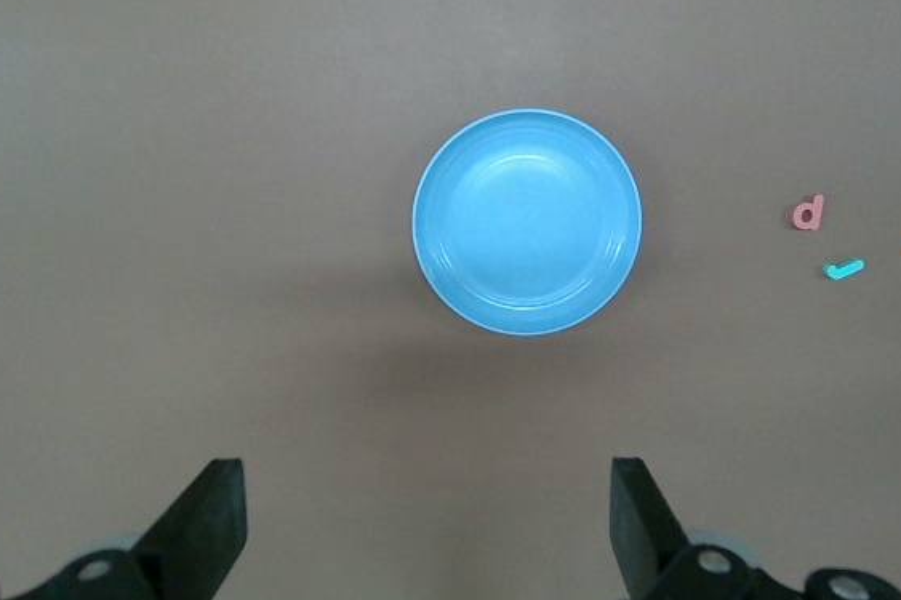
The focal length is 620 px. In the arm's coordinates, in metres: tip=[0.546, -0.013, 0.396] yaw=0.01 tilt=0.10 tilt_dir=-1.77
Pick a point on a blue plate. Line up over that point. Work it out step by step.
Blue plate: pixel (525, 202)
Going straight down, the gripper lands at: (466, 224)
Gap right in the image ≈ 0.053 m
Gap up in the image ≈ 0.017 m
Image right, in the arm's axes = (cos(yaw), sin(yaw)) = (cos(0.01), sin(0.01)) = (1.000, 0.010)
Image up, in the arm's axes = (-sin(yaw), cos(yaw)) = (-0.010, 1.000)
Move = gap right × image right + gap up × image up = 0.053 × (1.000, 0.010) + 0.017 × (-0.010, 1.000) = (0.053, 0.018) m
Target = tip + move = (0.546, -0.013) + (0.053, 0.018) = (0.599, 0.005) m
Distance to move = √(0.053² + 0.018²) = 0.056 m
Lined up already (within 0.02 m)? 0.056 ≥ 0.02, so no
